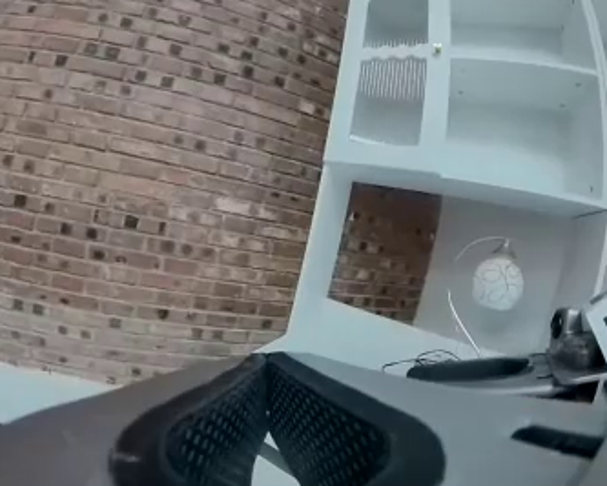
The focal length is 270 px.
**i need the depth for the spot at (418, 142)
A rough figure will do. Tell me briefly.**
Estimated at 62 centimeters.

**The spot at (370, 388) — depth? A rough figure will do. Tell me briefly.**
About 8 centimeters from the camera.

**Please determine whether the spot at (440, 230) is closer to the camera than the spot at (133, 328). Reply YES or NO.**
NO.

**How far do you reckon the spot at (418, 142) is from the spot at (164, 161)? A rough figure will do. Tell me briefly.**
Around 72 centimeters, point to point.

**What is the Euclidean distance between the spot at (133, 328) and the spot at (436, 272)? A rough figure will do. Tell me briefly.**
Straight line: 135 centimeters.

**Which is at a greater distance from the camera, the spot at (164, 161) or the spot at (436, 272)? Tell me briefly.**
Looks like the spot at (436, 272).

